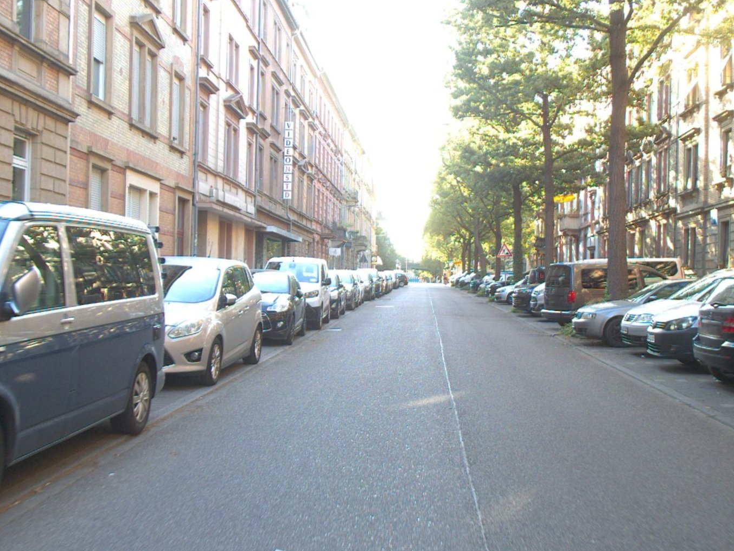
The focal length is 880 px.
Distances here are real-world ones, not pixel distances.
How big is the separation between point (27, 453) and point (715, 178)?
35088 millimetres

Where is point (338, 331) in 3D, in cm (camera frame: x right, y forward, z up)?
(-74, 2250, -136)

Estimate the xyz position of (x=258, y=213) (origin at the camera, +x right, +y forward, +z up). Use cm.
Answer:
(-526, 4231, 285)

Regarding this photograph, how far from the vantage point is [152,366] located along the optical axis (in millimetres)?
8484

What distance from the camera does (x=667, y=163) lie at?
43.6 metres

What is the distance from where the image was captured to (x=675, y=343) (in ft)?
46.1

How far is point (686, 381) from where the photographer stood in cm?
1301

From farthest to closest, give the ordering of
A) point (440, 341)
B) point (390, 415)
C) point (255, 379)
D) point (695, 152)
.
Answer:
point (695, 152) → point (440, 341) → point (255, 379) → point (390, 415)

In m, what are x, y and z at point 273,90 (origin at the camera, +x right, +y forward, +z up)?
(-4.99, 46.33, 9.34)

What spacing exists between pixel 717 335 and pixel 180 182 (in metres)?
20.4

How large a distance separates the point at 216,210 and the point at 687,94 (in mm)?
22241

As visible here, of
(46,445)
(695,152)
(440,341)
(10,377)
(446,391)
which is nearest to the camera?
(10,377)

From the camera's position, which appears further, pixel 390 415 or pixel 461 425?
pixel 390 415

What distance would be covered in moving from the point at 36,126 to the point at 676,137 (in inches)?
1246

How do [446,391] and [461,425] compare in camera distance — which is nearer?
[461,425]

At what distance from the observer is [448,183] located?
71.1 meters

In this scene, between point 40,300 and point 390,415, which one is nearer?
point 40,300

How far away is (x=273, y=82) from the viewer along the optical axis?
149ft

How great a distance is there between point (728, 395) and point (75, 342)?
28.3 ft

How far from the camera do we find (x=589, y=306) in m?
19.6

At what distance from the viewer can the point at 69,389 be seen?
624 cm

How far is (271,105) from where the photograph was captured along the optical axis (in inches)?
1792

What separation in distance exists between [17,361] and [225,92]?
30.1 meters
